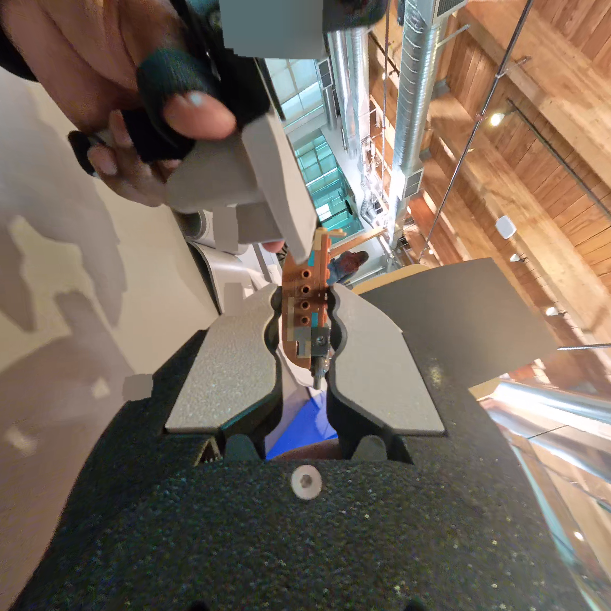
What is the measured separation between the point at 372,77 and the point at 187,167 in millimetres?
6504

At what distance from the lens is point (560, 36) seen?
2.115 metres

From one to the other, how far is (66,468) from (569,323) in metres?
4.839

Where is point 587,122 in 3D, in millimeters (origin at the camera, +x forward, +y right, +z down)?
(1938, 2130, -1380)

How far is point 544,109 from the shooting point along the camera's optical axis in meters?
2.129

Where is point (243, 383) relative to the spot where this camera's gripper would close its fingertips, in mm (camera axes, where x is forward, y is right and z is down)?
(-70, -17, 32)

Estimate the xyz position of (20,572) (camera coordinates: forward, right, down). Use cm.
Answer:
(9.4, -10.4, 9.8)

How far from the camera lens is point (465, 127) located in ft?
11.111

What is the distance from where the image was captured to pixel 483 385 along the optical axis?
54.8cm

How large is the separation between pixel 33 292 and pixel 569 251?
13.703ft

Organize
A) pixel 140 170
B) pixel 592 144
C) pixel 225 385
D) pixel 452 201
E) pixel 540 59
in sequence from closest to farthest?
pixel 225 385
pixel 140 170
pixel 592 144
pixel 540 59
pixel 452 201

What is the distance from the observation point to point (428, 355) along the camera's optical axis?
8.5 cm

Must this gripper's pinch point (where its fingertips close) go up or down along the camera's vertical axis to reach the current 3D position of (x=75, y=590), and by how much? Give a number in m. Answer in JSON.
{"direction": "down", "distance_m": 0.051}

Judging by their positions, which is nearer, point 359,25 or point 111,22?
point 111,22

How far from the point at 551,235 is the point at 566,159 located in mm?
806

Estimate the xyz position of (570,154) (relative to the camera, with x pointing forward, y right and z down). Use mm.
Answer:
(2466, 2552, -1453)

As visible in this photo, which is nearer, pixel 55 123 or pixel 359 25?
pixel 359 25

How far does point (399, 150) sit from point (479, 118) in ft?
4.864

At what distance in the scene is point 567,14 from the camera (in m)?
2.036

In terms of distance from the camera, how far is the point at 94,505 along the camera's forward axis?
4.9cm

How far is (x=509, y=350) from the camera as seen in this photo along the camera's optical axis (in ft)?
1.943

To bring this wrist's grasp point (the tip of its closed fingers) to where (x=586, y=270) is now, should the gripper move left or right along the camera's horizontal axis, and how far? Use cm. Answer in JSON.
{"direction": "right", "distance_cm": 306.5}

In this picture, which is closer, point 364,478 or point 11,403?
point 364,478

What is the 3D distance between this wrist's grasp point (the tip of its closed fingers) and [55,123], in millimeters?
244

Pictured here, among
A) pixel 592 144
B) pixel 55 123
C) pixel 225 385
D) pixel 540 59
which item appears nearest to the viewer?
pixel 225 385

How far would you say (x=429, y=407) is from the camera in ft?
0.225

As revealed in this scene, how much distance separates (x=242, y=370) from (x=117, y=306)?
0.512 feet
